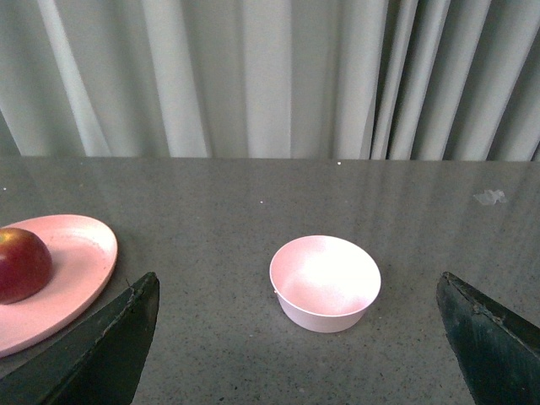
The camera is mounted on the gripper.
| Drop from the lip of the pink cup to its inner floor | 4.1 cm |
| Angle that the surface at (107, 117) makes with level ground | 86 degrees |
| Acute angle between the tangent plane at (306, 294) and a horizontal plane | 6 degrees |
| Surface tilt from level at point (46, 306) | 1 degree |
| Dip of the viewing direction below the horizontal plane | 32 degrees |
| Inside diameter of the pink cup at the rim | 11.8 cm |
